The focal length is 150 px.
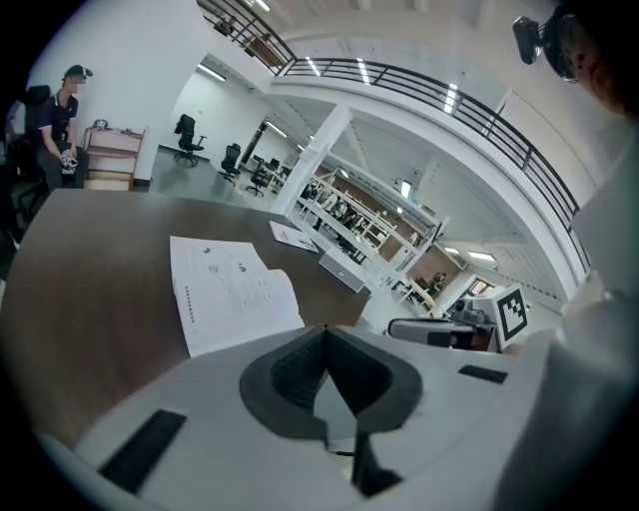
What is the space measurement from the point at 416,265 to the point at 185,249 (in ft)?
18.157

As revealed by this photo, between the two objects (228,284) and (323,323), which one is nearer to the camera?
(228,284)

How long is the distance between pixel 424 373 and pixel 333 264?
69.5cm

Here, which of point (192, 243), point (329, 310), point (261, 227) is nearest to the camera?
point (192, 243)

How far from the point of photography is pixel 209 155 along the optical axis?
3.362 meters

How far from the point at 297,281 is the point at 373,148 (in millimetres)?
3925

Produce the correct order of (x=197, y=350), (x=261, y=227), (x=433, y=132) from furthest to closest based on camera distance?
(x=433, y=132) → (x=261, y=227) → (x=197, y=350)

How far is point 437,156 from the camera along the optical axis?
1523 mm

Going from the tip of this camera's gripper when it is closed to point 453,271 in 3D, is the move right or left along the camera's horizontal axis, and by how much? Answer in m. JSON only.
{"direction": "right", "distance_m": 4.336}

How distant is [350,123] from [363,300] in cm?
364.0

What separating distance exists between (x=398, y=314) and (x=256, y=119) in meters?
6.990

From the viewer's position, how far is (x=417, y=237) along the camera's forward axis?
1.904 meters

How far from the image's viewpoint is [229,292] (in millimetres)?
264

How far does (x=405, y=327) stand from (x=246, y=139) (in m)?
5.888

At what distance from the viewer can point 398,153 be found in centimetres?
261.7

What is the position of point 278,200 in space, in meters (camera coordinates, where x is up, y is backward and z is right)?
(0.879, -2.432, -0.757)

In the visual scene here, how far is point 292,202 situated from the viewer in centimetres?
242.5

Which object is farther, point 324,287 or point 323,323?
point 324,287

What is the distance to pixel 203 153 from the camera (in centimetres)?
317.7

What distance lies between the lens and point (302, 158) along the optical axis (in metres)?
2.170

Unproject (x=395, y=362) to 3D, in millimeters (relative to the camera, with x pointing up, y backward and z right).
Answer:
(-47, -51, 31)

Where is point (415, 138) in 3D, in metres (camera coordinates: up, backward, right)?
(1.501, -1.518, 1.229)

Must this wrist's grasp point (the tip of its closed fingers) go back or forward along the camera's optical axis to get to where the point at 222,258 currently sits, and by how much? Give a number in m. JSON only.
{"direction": "forward", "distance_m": 0.266}

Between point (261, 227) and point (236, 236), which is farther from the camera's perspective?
point (261, 227)

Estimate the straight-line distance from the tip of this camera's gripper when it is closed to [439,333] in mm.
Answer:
138

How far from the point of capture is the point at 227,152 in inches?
134.91

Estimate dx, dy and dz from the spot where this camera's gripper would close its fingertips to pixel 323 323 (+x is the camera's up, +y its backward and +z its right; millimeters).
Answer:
(-165, -318, -4)
